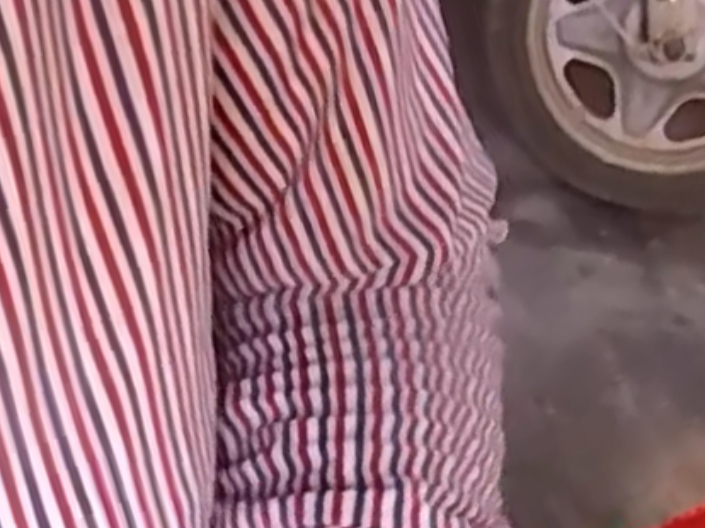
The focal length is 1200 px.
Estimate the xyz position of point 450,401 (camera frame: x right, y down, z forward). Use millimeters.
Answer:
(25, 34, 297)

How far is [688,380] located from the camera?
1136 mm

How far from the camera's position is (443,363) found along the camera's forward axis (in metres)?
0.307

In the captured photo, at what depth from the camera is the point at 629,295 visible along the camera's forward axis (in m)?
1.272

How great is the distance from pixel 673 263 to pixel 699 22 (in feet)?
0.860

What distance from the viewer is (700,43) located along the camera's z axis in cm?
128.3

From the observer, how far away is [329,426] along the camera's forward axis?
0.282 meters

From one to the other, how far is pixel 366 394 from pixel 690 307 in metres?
1.009

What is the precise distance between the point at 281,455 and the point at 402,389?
1.36 inches

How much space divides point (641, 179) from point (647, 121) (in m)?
0.071

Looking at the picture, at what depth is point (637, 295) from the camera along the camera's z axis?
1.272m

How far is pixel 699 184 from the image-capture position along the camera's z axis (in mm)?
1389

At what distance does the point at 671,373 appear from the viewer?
1.143 m

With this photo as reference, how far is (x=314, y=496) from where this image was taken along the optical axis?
0.874 feet

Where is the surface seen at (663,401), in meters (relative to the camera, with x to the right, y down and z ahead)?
(0.291, 0.129, 1.096)

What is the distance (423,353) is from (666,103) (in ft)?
3.655

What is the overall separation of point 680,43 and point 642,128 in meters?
0.139

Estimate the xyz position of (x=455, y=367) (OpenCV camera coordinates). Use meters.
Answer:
(0.027, 0.027, 0.308)
